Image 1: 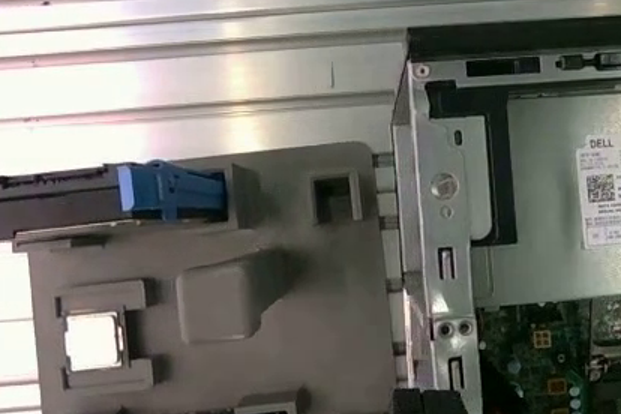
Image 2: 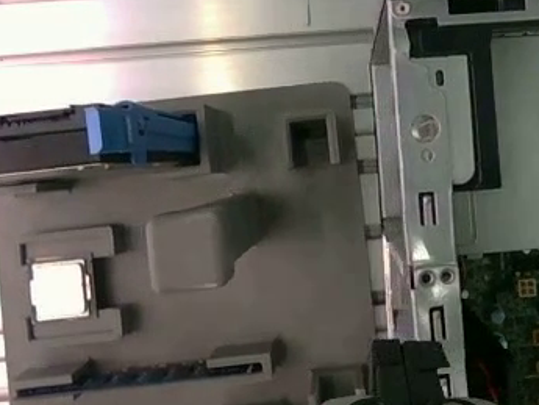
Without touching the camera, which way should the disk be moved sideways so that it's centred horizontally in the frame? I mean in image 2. right
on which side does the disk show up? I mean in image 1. left
